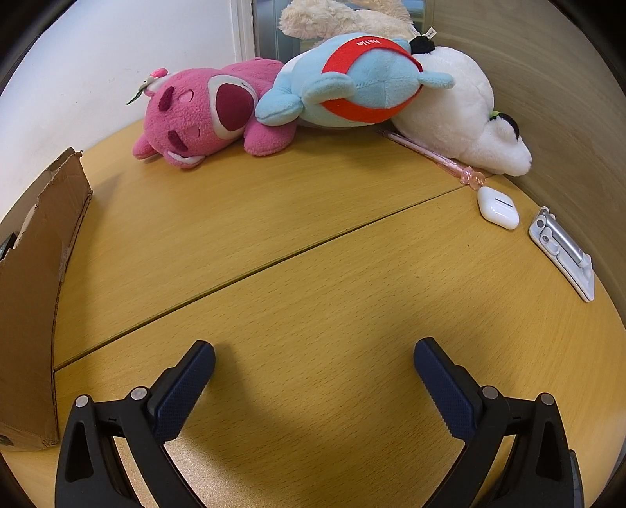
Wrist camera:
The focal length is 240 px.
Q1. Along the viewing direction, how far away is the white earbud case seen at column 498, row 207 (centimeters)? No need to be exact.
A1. Looks like 15 cm.

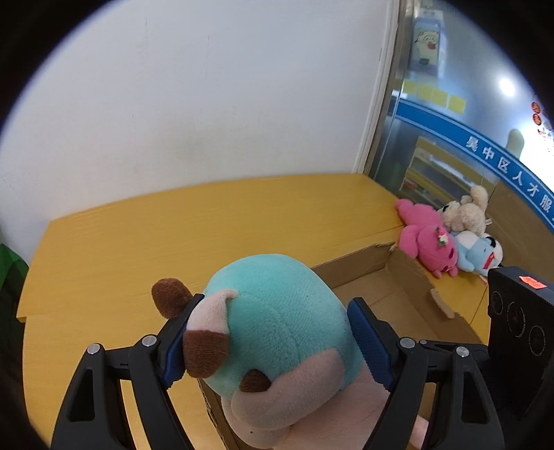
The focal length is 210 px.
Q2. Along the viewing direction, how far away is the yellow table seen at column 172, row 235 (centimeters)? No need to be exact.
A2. Looks like 45 cm.

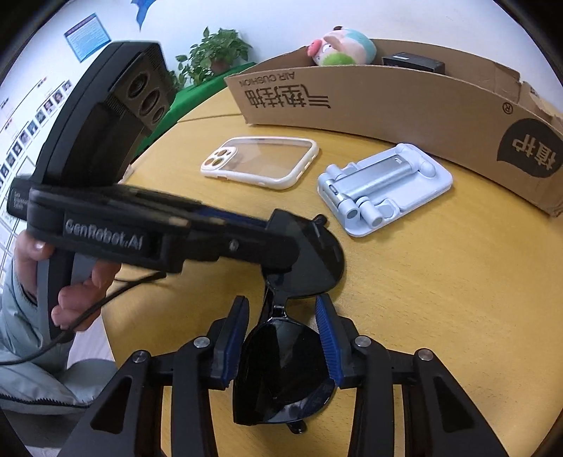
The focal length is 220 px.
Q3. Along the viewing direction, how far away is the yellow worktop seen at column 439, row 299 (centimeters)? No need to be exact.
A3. Looks like 11 cm.

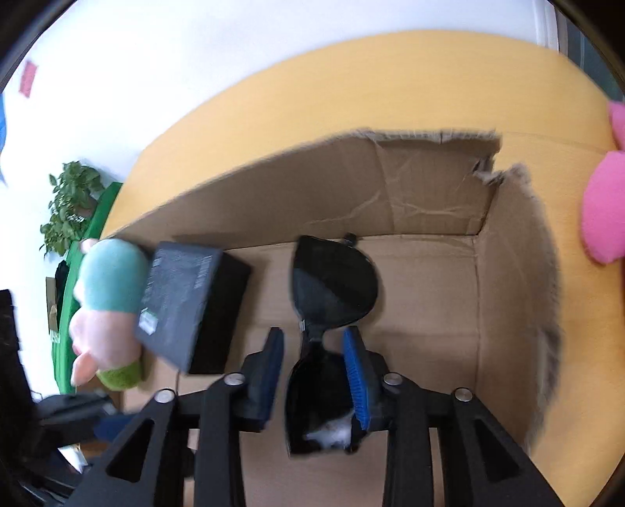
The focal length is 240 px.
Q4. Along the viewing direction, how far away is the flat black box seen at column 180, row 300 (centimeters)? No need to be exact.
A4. Looks like 16 cm.

